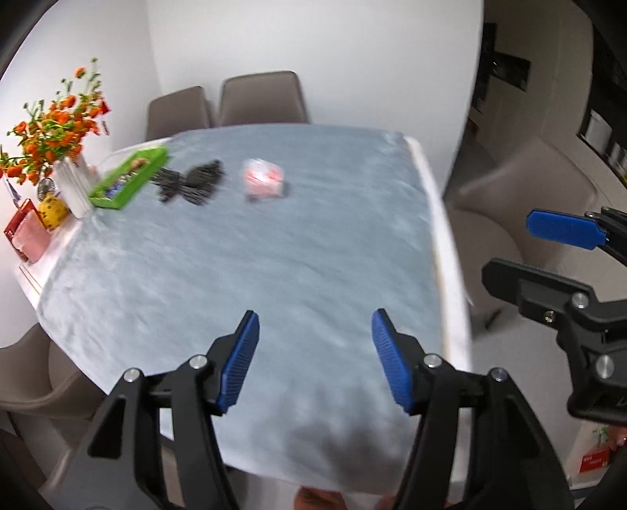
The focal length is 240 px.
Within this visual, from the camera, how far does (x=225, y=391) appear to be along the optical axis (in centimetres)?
6.5

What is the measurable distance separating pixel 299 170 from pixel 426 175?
285 mm

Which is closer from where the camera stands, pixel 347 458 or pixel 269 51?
pixel 347 458

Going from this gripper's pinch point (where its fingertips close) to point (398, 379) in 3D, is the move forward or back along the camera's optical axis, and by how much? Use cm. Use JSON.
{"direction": "back", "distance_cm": 5.6}

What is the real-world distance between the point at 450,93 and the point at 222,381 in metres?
1.32

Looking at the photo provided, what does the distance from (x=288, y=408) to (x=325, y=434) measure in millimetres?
47

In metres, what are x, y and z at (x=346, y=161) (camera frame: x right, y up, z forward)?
(0.071, 0.209, 0.503)

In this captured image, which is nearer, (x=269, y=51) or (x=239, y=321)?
(x=239, y=321)

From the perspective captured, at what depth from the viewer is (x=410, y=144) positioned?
1.907 feet

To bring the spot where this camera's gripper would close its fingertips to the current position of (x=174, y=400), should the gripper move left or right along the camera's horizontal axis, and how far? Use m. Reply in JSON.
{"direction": "left", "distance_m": 0.042}

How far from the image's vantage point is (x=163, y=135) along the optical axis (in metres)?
1.01

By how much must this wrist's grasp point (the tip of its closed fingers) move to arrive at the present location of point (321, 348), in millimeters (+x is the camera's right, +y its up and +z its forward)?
(8, -69, 124)

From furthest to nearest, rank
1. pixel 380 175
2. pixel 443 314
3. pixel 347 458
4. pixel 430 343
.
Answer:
1. pixel 380 175
2. pixel 443 314
3. pixel 430 343
4. pixel 347 458

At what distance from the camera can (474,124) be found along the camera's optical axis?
2.46 meters

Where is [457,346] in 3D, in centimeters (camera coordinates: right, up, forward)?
(18.2, -11.5, 25.1)

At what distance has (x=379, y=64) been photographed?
2.705 feet

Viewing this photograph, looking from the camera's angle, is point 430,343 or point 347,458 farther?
point 430,343

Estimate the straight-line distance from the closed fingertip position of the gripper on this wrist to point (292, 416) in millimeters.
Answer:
152

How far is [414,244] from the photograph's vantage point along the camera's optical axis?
344mm

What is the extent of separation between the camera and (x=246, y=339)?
9.5 centimetres

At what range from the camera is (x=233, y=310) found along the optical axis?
0.937ft

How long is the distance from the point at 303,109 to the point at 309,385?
1150 millimetres

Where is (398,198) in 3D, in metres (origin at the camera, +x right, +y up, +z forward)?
(0.154, 0.104, 0.414)

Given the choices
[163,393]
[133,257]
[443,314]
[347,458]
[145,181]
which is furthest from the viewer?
[145,181]

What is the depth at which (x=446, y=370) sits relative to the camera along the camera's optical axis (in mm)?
67

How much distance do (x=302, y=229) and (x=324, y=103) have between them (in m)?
0.98

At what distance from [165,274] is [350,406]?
318mm
